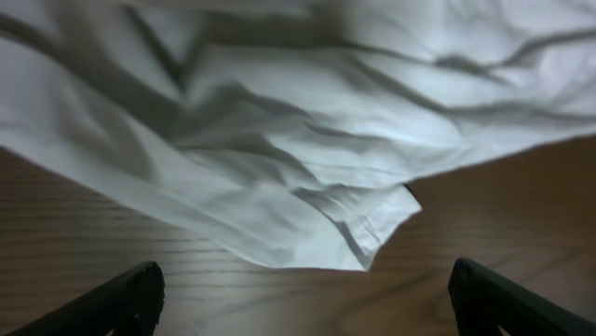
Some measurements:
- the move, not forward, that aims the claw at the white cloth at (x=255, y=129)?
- left: 2.2 cm; up: 2.3 cm
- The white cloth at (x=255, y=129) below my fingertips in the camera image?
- no
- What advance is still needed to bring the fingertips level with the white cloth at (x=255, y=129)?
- 7.4 cm
